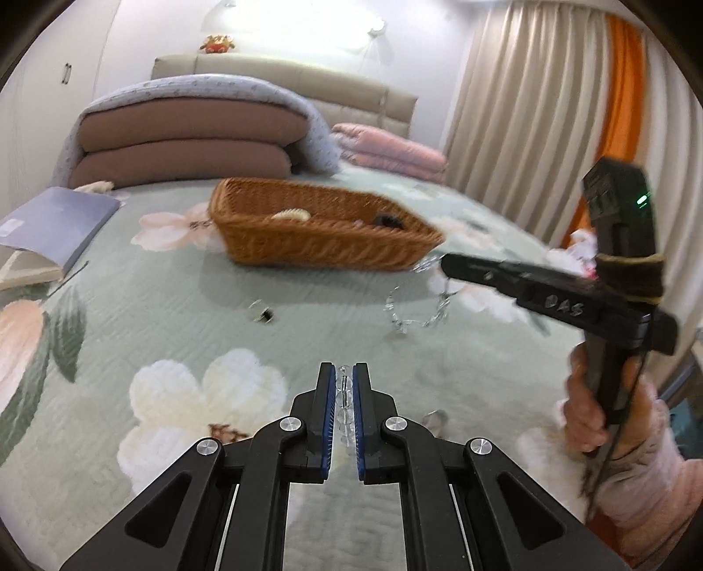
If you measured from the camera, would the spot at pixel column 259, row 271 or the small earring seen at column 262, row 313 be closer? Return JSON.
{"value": "small earring seen at column 262, row 313"}

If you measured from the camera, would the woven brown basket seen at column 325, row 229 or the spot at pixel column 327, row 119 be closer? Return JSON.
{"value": "woven brown basket seen at column 325, row 229"}

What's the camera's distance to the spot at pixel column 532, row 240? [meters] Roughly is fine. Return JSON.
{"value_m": 0.96}

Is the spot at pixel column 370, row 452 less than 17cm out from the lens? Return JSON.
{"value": true}

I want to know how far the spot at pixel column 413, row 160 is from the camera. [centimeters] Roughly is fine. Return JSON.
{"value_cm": 133}

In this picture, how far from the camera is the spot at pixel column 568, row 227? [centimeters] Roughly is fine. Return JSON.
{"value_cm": 124}

